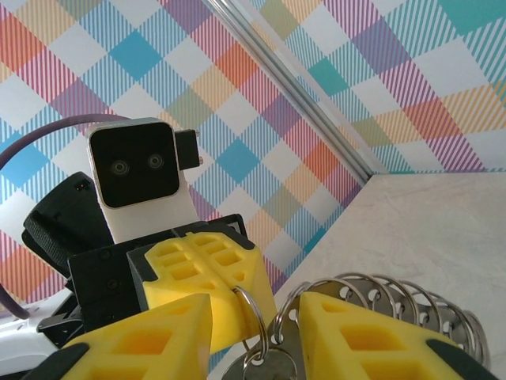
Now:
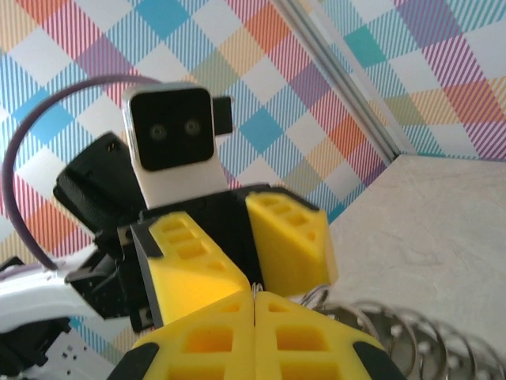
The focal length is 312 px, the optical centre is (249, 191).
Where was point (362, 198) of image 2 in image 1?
[342, 219]
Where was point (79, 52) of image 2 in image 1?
[54, 96]
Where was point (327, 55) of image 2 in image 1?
[295, 86]
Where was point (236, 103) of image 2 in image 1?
[212, 136]
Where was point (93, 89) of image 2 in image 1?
[69, 129]
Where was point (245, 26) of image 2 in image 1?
[215, 64]
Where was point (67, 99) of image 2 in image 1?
[42, 141]
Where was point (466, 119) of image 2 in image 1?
[427, 136]
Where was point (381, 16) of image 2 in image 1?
[339, 48]
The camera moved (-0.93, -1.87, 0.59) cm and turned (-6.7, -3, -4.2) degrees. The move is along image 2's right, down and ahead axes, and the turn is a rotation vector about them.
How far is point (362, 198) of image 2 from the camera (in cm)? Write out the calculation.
Match in image 1: (342, 219)
Lens distortion: small
With the camera's turn undone = (342, 219) rotated by (6.7, 3, 4.2) degrees = (359, 190)
Parallax in y = 190 - 198 = -8 px, too small to triangulate
Depth by eye ≈ 80.1 cm
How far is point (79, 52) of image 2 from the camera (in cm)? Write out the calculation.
Match in image 1: (54, 96)
Lens distortion: small
With the camera's turn undone = (54, 96) rotated by (6.7, 3, 4.2) degrees = (77, 44)
Parallax in y = 44 - 52 = -8 px, too small to triangulate
Depth by eye ≈ 66.6 cm
